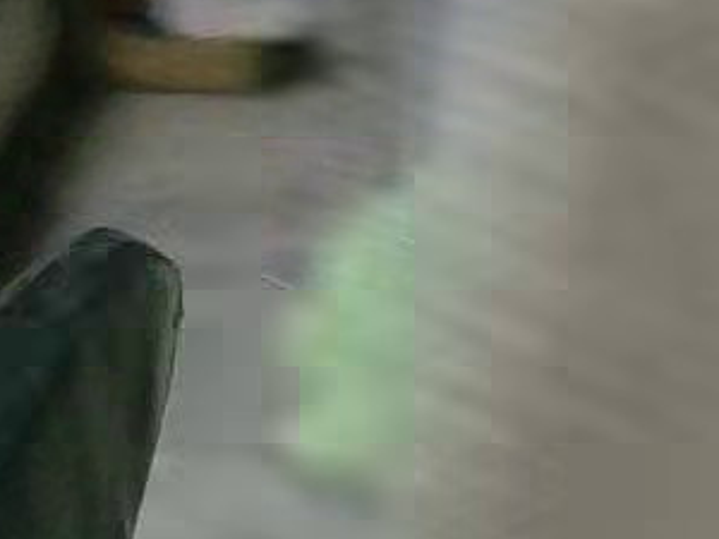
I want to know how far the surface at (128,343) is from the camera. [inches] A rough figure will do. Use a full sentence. The surface at (128,343) is at a depth of 3 inches.
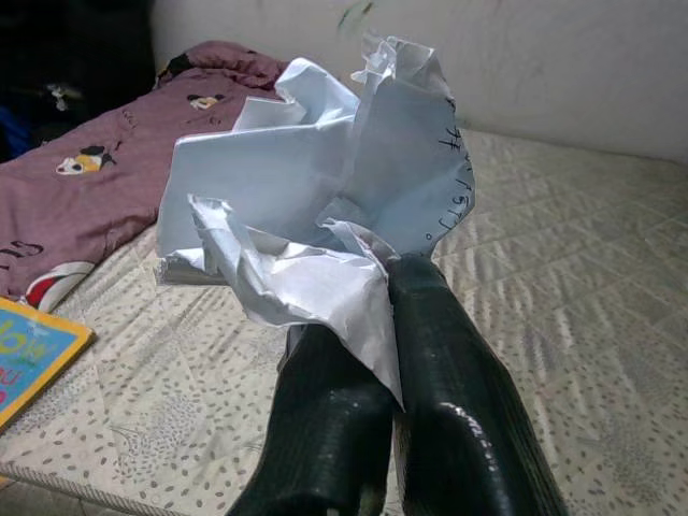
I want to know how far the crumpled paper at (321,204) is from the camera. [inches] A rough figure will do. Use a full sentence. The crumpled paper at (321,204) is at a depth of 4 inches.
